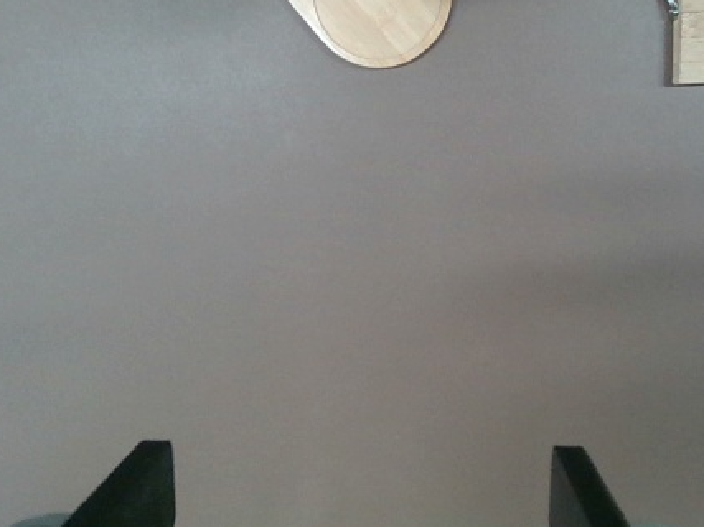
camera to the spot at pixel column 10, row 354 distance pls Roughly 0.704 metres.
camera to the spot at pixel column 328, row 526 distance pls Roughly 0.723 metres.
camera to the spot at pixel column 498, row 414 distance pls Roughly 0.678 metres.
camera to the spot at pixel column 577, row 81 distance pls Roughly 0.594 metres.
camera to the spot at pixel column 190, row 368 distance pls Roughly 0.692 metres.
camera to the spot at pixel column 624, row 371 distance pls Roughly 0.656 metres.
